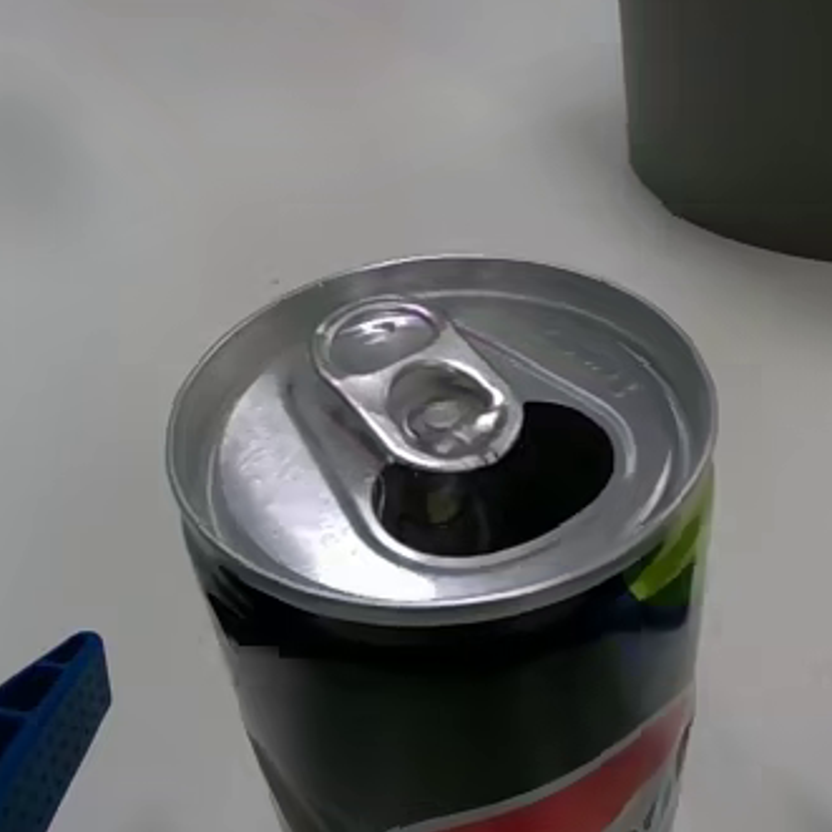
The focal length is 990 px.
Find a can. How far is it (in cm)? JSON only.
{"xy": [453, 584], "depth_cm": 7.8}
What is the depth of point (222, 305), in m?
0.296
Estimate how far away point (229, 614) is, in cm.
8.5
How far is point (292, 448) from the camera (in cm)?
9.2
